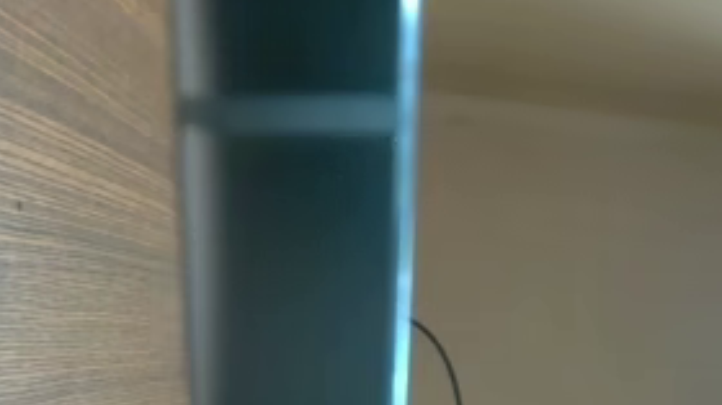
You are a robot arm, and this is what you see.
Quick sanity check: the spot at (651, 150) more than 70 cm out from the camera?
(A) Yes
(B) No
(A)
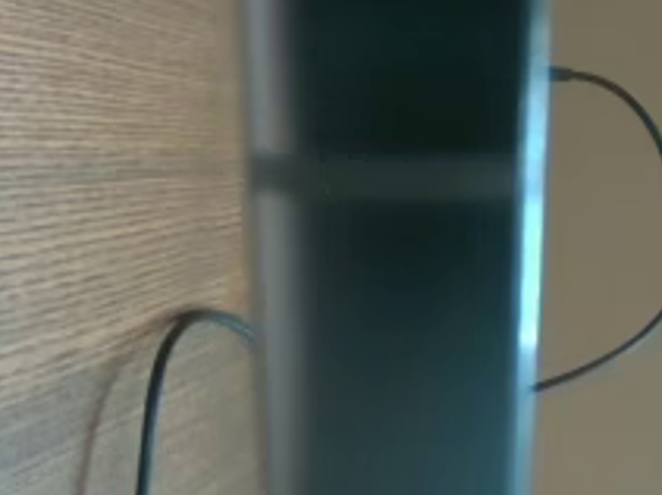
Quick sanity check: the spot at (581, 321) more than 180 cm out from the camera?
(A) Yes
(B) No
(B)
